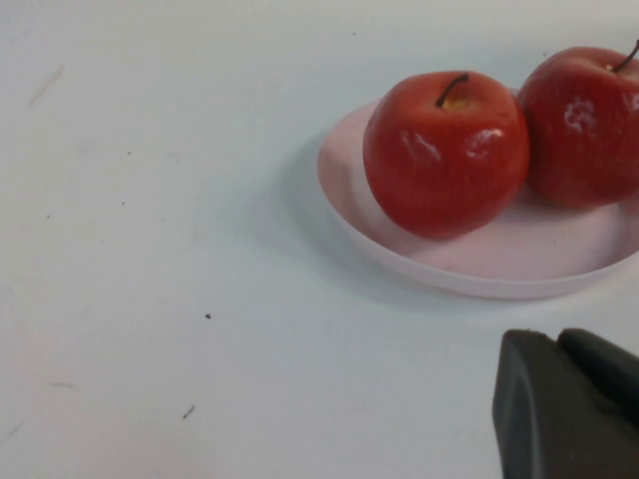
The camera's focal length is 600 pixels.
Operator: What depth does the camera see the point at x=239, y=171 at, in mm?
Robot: About 370 millimetres.
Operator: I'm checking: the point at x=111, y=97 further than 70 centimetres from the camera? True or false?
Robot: false
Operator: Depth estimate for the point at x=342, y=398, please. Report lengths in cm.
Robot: That's 24.8 centimetres.
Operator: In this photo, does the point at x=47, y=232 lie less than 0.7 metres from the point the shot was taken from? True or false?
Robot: true
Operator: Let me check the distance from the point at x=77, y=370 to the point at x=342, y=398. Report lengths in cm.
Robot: That's roughly 11.6 centimetres.
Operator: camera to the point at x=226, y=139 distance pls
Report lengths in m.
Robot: The depth is 0.396 metres.
